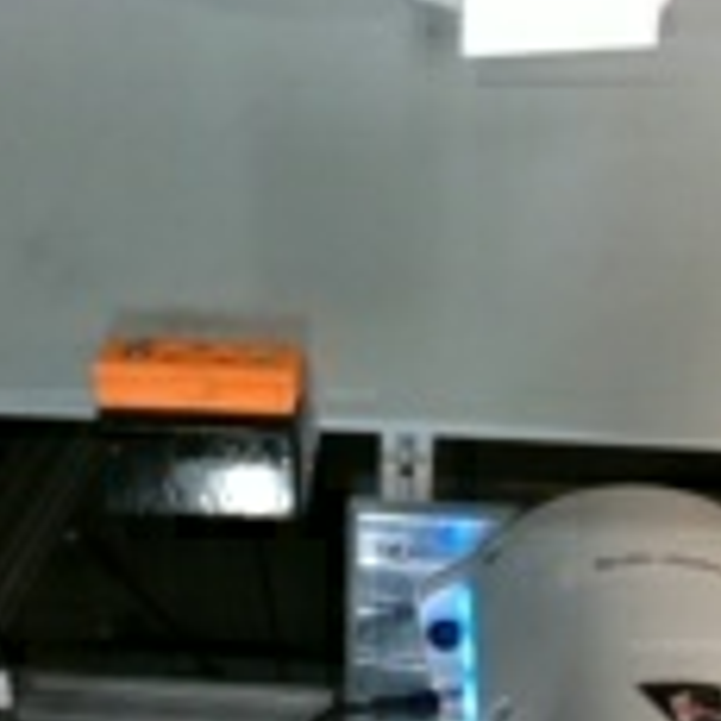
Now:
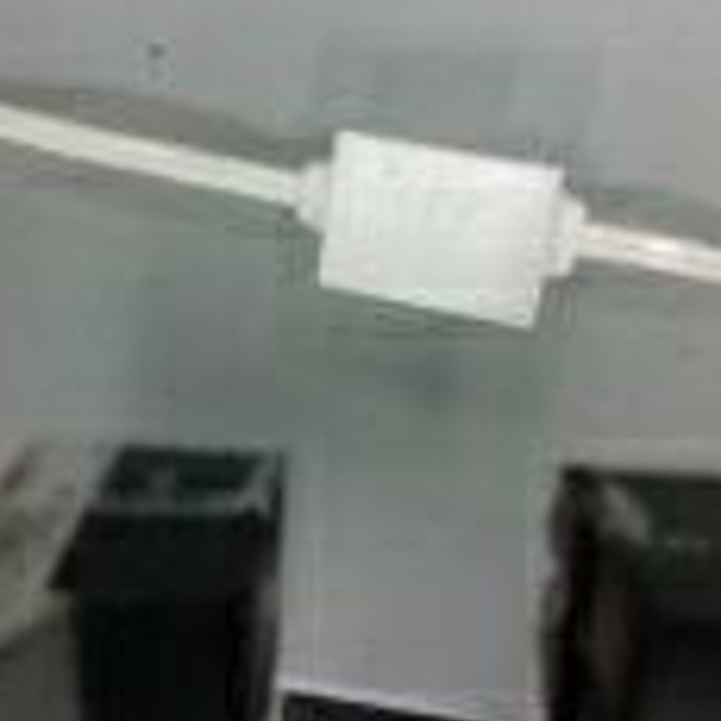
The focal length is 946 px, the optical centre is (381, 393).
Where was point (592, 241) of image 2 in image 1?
out of view
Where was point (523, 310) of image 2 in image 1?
[638, 37]
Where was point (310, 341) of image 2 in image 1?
[439, 113]
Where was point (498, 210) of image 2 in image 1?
out of view
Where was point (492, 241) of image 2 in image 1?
out of view
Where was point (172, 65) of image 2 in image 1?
out of view
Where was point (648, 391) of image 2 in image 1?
out of view
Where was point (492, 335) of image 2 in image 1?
[606, 79]
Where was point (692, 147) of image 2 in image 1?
out of view
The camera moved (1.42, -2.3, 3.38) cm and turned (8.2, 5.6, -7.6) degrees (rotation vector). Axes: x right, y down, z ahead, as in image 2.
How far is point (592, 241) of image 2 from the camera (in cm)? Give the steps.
Match in image 1: out of view, so can't triangulate
Depth ≈ 19.8 cm
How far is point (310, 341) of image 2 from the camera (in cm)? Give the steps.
Match in image 1: (439, 113)
Lens distortion: small
Without the rotation = (439, 113) rotated by (-8.2, -5.6, 7.6) degrees = (373, 259)
Parallax in y = 259 − 341 = -82 px
Pixels from centre = 259 − 393 = -134 px
Depth = (focal length × move down − pixels from centre × move ahead) / parallax = (946 × (-2.3) − (-134) × 3.38) / (-82) = (-2175.8 − (-452.92)) / (-82) = -1722.88 / (-82) = 21.0 cm
